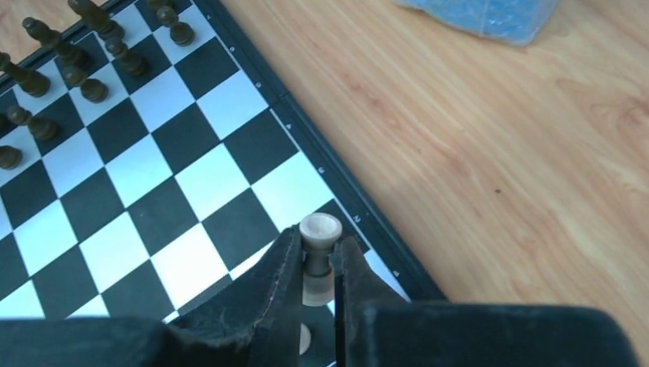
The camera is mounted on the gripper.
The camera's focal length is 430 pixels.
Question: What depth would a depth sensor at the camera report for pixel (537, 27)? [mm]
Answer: 256

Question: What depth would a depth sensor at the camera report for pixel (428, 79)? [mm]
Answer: 272

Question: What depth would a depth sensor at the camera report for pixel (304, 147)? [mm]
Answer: 252

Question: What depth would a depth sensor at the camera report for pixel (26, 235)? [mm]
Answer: 274

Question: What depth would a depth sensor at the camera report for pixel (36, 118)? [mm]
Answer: 287

